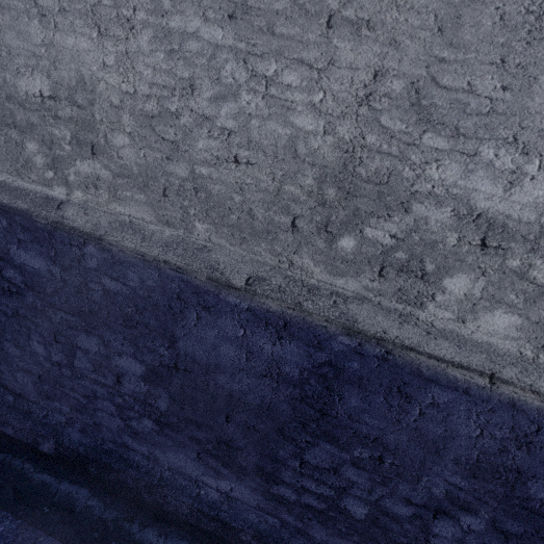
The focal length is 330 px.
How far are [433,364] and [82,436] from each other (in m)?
3.07

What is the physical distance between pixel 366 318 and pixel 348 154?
1026 mm

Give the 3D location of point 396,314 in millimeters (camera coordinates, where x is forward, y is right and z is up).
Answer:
(2104, 813, -278)

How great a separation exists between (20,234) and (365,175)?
8.72 ft

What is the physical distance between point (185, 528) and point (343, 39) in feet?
12.5

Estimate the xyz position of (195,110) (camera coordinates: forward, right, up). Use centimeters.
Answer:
(229, -50, 106)

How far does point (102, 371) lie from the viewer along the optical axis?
2.81m

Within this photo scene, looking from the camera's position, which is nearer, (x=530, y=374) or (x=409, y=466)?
(x=530, y=374)

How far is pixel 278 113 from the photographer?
212 cm

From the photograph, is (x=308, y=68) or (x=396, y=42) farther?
(x=308, y=68)

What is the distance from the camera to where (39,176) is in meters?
2.80

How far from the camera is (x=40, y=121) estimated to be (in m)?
2.69

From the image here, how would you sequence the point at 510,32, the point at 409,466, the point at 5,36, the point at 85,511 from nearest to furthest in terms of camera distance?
the point at 510,32
the point at 409,466
the point at 5,36
the point at 85,511

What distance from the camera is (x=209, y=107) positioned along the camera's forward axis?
2.25 m

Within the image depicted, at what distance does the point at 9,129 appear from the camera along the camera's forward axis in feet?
9.17

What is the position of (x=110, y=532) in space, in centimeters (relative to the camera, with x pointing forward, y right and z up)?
(276, -134, -218)

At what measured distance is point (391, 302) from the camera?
2120 mm

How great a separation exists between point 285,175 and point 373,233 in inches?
26.8

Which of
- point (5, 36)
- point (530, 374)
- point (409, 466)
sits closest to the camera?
point (530, 374)

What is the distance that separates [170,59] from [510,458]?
3309mm

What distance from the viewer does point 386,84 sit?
191 centimetres

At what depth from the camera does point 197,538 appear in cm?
279

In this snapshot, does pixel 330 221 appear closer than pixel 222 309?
Yes
